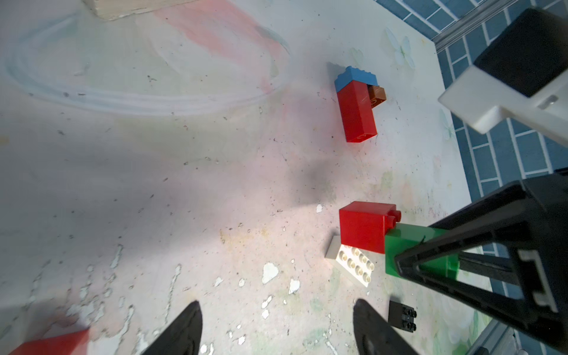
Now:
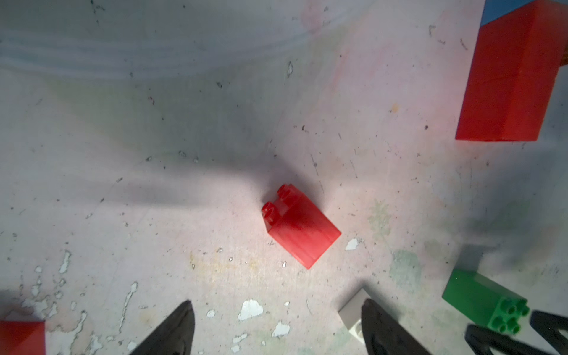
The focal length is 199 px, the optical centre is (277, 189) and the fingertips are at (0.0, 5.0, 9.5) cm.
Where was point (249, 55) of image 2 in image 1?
[238, 103]
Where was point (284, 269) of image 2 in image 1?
[285, 232]
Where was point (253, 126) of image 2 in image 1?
[247, 140]
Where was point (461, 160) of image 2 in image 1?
[353, 152]
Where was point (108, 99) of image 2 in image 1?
[157, 127]
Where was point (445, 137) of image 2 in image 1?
[342, 141]
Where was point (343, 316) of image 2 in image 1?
[329, 258]
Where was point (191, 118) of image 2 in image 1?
[211, 136]
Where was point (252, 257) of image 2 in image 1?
[262, 226]
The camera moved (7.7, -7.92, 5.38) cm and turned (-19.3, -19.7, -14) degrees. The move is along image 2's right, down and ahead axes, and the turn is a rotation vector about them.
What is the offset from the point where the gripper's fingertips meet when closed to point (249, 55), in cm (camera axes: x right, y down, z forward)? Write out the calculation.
Match in image 1: (238, 103)
Lens distortion: small
Corrected for the turn = (238, 103) rotated by (19.3, 19.7, 14) degrees = (344, 4)
Parallax in x = 344 - 249 = 95 px
Pixels from centre = 344 - 277 = 67 px
Depth = (focal length * move right - pixels from centre * move ahead) / parallax = (199 * 7.7 - 67 * 5.38) / 95 = (1532.3 - 360.46) / 95 = 1171.84 / 95 = 12.3 cm
Right of the camera ≈ -1.8 cm
Down from the camera ≈ -7.7 cm
From the fingertips = (right, down, depth) - fingertips = (-1.8, -7.7, 12.3) - (0.0, 5.0, 9.5) = (-1.8, -12.7, 2.8) cm
Between the fingers? no
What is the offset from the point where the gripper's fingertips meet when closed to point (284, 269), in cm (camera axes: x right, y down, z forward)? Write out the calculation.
Match in image 1: (285, 232)
Lens distortion: small
Corrected for the turn = (285, 232) rotated by (19.3, 19.7, 14) degrees = (353, 174)
Parallax in y = 174 - 269 = -95 px
Pixels from centre = 174 - 189 = -15 px
Depth = (focal length * move down - pixels from centre * move ahead) / parallax = (199 * (-7.92) - (-15) * 5.38) / (-95) = (-1576.08 - (-80.7)) / (-95) = -1495.38 / (-95) = 15.7 cm
Right of the camera ≈ 0.5 cm
Down from the camera ≈ 5.9 cm
From the fingertips = (right, down, depth) - fingertips = (0.5, 5.9, 15.7) - (0.0, 5.0, 9.5) = (0.5, 0.9, 6.2) cm
Between the fingers? no
